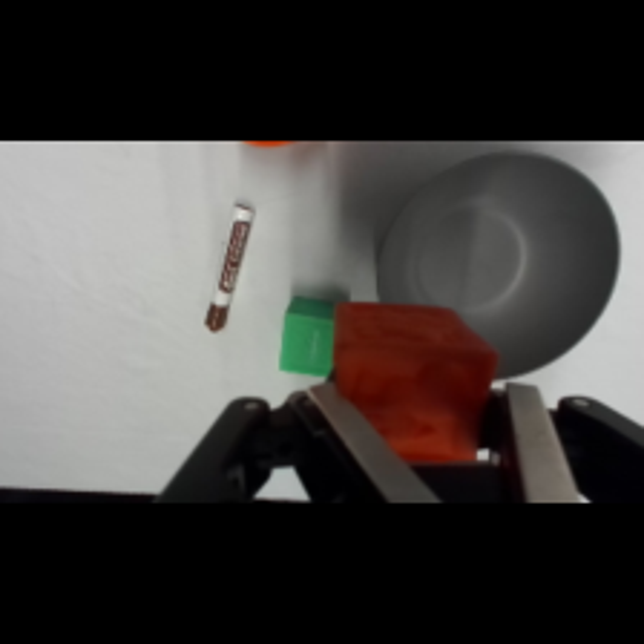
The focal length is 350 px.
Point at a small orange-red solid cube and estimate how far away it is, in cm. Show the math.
Pixel: (418, 378)
Opposite edges: (337, 383), (490, 383)
Span in pixels = 490 - 337 = 153 px
True span ≈ 4.9 cm
Distance from the camera = focal length × true span / span in pixels = 350 × 4.9 / 153 = 11.2 cm
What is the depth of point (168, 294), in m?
0.35
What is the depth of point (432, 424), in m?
0.12
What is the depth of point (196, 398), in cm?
38.6
